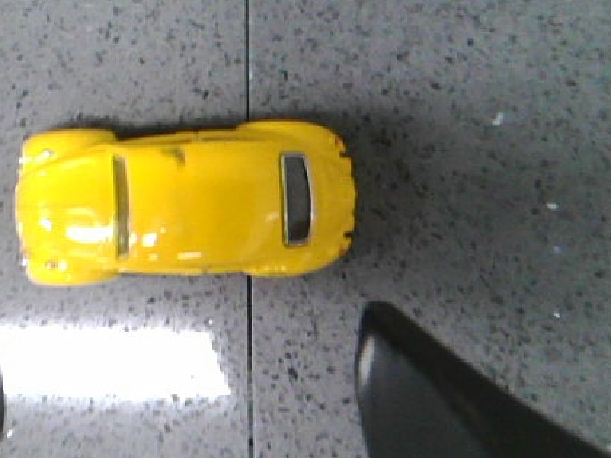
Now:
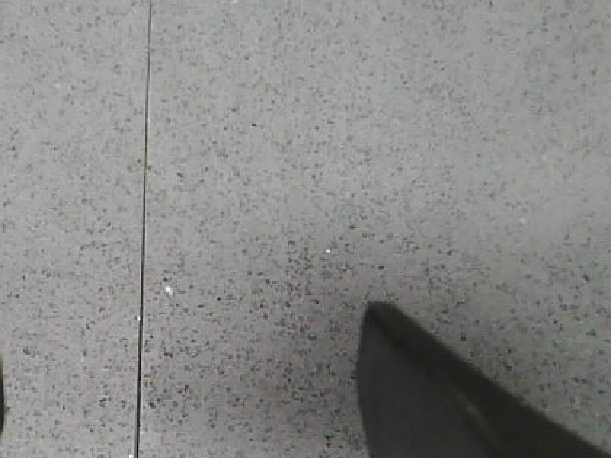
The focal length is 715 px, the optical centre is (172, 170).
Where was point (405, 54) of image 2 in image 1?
out of view
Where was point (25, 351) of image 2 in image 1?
out of view
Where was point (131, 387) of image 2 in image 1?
out of view
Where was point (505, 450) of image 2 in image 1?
on the gripper
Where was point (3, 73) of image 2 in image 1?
out of view
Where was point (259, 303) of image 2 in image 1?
hidden
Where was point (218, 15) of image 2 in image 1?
out of view
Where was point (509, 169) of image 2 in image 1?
out of view
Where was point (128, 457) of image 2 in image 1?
out of view
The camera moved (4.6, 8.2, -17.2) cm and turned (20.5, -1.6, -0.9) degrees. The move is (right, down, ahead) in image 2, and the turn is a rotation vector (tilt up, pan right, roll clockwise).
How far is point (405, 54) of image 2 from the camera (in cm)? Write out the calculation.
Same point in image 1: out of view, so can't triangulate
Depth ~ 40.2 cm
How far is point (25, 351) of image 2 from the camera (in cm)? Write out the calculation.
Same point in image 1: out of view, so can't triangulate
Depth ~ 36.0 cm
